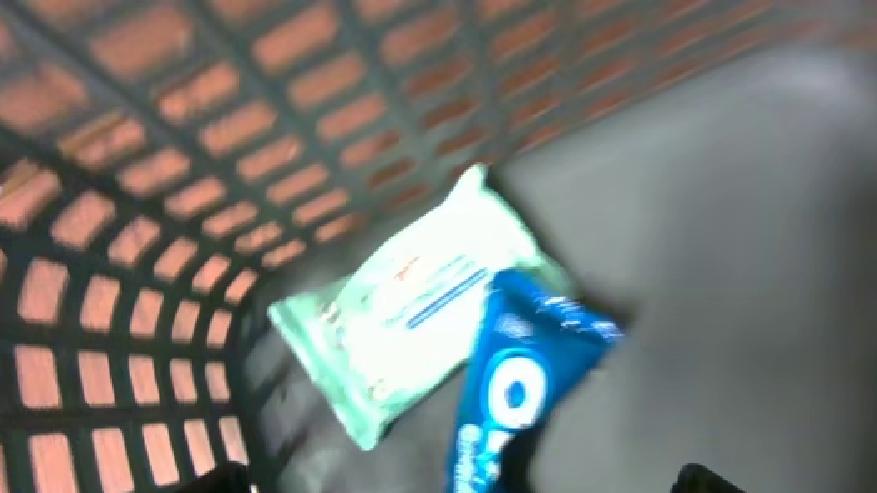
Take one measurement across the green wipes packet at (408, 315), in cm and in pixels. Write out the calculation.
Actual span ≈ 12.8 cm
Opposite edges: (314, 381), (529, 232)
Span in pixels = √((529 - 314)² + (381 - 232)²) = 262 px
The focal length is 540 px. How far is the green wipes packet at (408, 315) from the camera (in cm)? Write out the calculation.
Distance = focal length · actual span / span in pixels = 540 · 12.8 / 262 = 26.4 cm
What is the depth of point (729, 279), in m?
0.26
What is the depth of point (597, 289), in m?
0.27
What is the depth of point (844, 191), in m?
0.26
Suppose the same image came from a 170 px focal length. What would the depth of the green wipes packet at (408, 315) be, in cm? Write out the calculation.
Distance = focal length · actual span / span in pixels = 170 · 12.8 / 262 = 8.3 cm
